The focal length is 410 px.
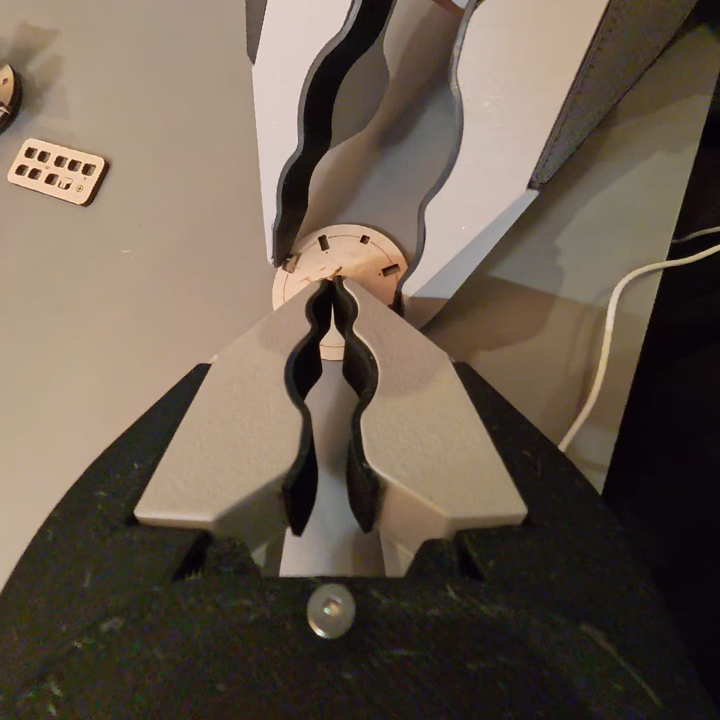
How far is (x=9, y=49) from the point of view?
205 millimetres

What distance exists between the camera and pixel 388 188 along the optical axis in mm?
156

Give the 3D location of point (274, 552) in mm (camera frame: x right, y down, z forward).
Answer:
(-29, 63, 136)

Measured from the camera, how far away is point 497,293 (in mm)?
144

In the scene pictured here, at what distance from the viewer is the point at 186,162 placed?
0.174 metres

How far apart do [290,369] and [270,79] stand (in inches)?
3.23

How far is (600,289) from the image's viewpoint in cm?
13.8

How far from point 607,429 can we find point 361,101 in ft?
0.449

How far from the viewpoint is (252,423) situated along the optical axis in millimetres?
81

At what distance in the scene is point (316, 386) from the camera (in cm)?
15.0

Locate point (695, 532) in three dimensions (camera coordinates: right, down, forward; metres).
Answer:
(0.088, 0.045, 0.116)

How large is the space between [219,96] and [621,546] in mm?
214

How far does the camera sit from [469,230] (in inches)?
4.12

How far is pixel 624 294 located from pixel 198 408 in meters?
0.135

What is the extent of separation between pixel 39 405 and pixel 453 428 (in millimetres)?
178

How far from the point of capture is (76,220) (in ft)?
0.590

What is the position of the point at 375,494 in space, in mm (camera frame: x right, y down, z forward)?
(2, 23, 73)
